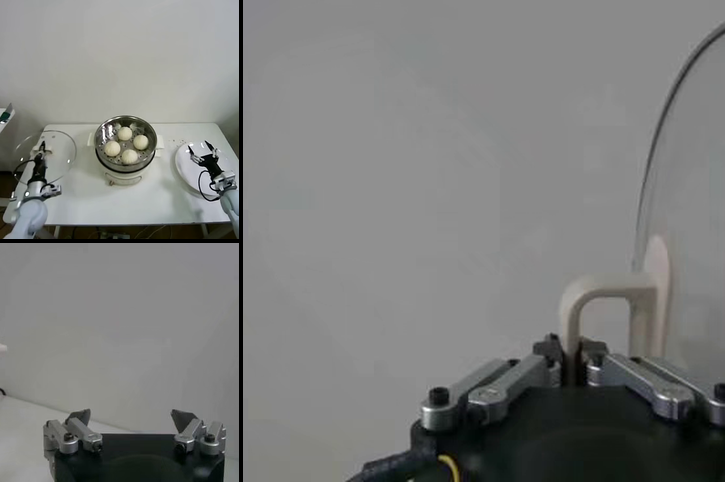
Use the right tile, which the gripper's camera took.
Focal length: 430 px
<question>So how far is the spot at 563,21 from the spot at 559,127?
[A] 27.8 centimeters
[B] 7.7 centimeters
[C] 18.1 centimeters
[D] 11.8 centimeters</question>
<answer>[D]</answer>
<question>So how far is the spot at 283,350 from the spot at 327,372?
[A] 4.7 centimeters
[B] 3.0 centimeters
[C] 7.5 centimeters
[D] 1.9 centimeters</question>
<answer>[C]</answer>
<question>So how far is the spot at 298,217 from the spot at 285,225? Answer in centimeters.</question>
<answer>2.3 centimeters</answer>
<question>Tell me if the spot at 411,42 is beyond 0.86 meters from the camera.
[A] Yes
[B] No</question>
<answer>[B]</answer>
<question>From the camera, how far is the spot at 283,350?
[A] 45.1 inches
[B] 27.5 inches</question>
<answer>[B]</answer>
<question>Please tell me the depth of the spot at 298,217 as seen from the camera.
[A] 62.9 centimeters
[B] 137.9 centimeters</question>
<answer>[A]</answer>
